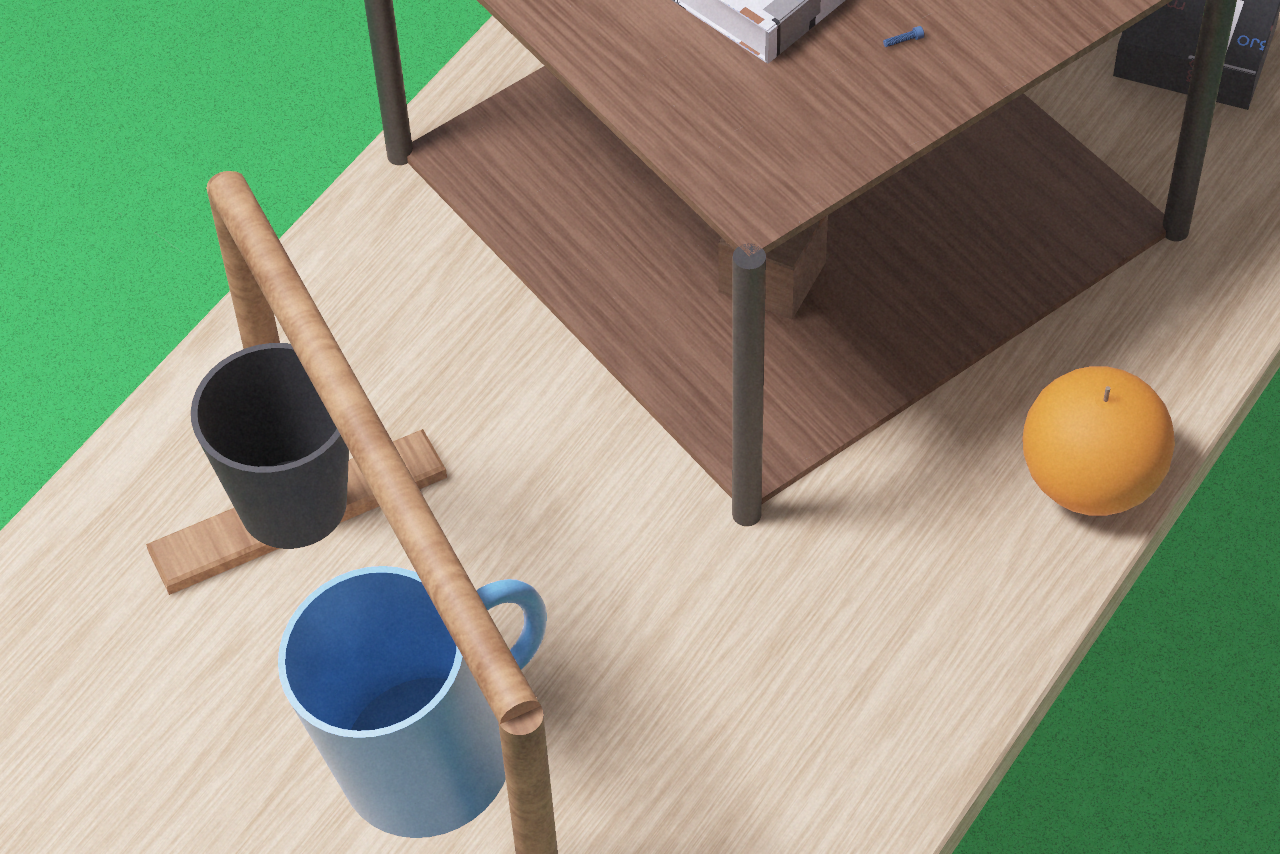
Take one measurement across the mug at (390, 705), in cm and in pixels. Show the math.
Actual size ≈ 7.1 cm
Edge pixels: (317, 746), (466, 664)
Size in the image = √((466 - 317)² + (746 - 664)²) = 170 px
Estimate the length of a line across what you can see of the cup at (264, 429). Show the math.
Actual size ≈ 9.4 cm
Edge pixels: (226, 358), (323, 537)
Size in the image = √((323 - 226)² + (537 - 358)²) = 204 px
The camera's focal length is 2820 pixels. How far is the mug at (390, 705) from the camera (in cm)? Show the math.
Distance = focal length · actual size / size in the image = 2820 · 7.1 / 170 = 117.8 cm
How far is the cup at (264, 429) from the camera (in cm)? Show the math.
Distance = focal length · actual size / size in the image = 2820 · 9.4 / 204 = 129.9 cm
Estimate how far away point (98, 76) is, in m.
2.55
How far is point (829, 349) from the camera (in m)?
1.55
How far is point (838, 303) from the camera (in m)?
1.57
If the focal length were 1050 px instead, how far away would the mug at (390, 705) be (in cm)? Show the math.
Distance = focal length · actual size / size in the image = 1050 · 7.1 / 170 = 43.9 cm
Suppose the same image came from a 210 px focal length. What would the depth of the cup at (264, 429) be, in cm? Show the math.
Distance = focal length · actual size / size in the image = 210 · 9.4 / 204 = 9.7 cm
